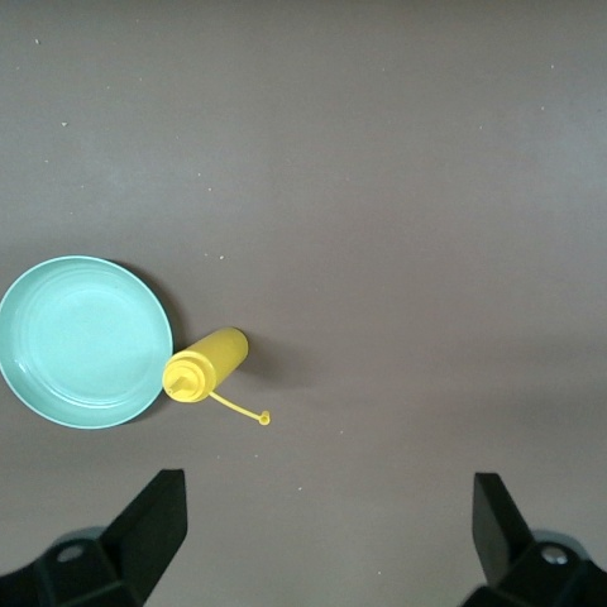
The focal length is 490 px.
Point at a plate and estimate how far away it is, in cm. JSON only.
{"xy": [81, 329], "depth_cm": 56.2}
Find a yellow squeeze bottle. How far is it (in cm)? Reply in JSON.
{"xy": [200, 367], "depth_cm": 42.7}
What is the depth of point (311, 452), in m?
0.59
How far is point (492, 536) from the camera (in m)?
0.13
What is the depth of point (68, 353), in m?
0.56
